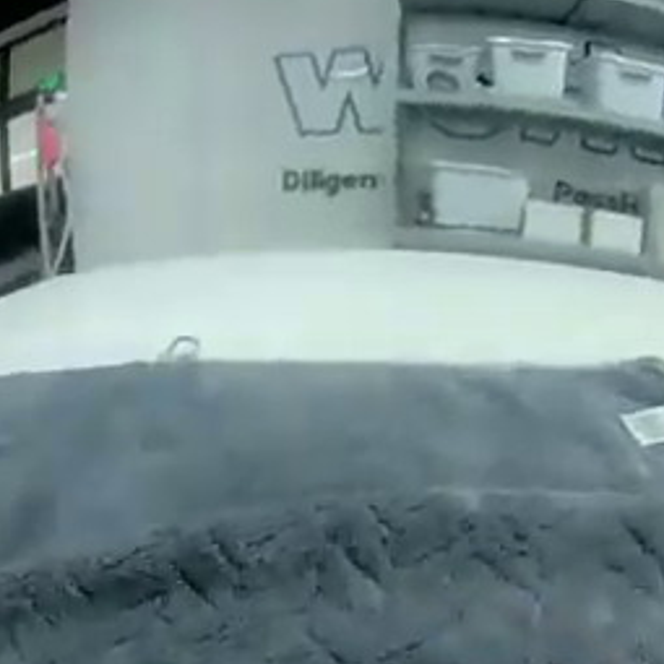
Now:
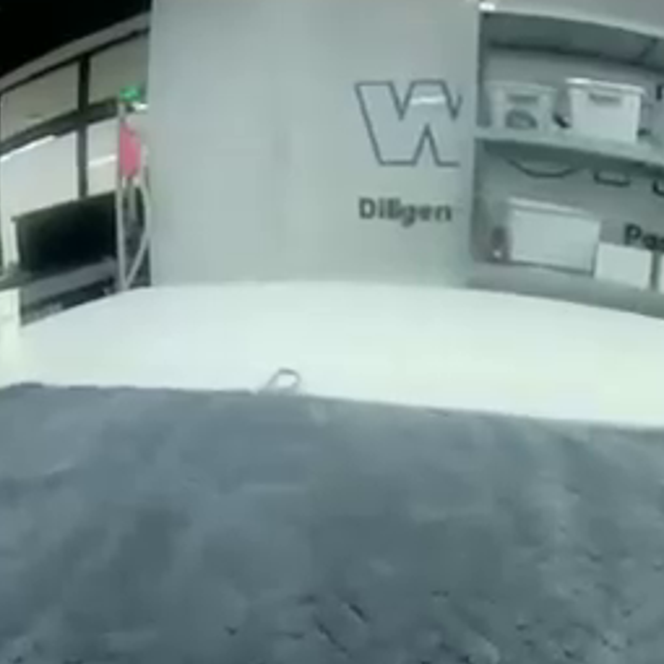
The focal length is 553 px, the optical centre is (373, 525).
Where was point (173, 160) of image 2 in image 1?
[94, 147]
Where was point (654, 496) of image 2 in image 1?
[581, 433]
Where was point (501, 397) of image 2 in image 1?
[411, 344]
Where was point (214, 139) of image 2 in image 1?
[135, 123]
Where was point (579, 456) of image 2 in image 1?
[497, 398]
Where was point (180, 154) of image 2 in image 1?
[101, 141]
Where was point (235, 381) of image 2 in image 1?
[139, 353]
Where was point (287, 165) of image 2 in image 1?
[209, 144]
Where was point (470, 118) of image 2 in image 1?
[391, 83]
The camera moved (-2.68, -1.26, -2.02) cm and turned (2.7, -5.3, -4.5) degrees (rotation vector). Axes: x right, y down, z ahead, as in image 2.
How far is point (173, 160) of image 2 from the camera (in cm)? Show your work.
In image 1: (94, 147)
Lens distortion: too large to triangulate
Depth by eye ≈ 226.3 cm
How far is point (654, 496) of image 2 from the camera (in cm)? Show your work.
In image 1: (581, 433)
Lens distortion: too large to triangulate
Depth by eye ≈ 28.9 cm
